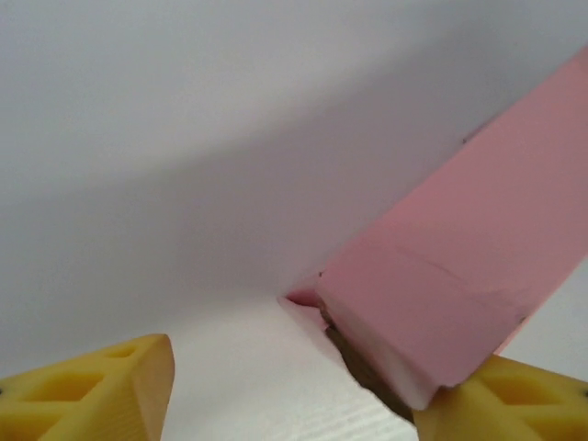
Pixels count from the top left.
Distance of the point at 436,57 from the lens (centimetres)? roughly 22.3 cm
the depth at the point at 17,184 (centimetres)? roughly 16.9 cm
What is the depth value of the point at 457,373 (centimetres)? roughly 7.2 cm
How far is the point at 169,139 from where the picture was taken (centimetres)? roughly 18.5 cm
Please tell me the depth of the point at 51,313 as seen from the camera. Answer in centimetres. roughly 16.3 cm
